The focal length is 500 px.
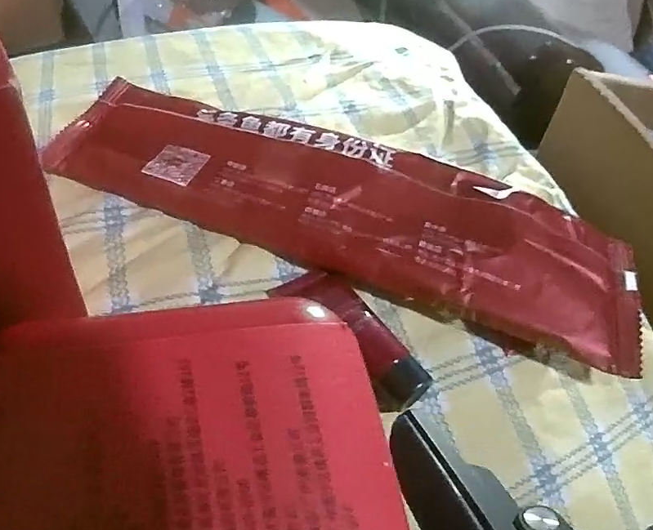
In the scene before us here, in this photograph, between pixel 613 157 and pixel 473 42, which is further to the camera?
pixel 473 42

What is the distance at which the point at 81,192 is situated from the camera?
0.18 meters

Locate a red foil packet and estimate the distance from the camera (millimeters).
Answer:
(348,215), 179 millimeters

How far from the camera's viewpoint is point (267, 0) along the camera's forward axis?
62.2 cm

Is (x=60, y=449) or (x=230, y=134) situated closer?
(x=60, y=449)

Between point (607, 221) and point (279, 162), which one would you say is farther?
point (607, 221)

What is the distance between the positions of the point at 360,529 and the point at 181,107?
190 mm

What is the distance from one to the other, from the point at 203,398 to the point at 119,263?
0.333 feet

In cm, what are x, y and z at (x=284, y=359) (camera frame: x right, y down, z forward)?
(-0.7, 1.6, 8.5)

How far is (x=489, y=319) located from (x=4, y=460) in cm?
14.9

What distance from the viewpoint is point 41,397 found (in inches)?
2.77

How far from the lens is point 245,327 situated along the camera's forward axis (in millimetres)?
87

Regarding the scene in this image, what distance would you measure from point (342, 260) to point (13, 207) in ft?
0.36

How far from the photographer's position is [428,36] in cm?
54.6

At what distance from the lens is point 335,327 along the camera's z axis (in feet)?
0.30

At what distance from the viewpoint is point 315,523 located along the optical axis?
0.223 feet

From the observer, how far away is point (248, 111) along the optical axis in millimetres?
226

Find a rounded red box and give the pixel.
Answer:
[185, 501]

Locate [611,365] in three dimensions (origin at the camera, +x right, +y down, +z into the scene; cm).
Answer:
(10.6, 3.4, 16.0)
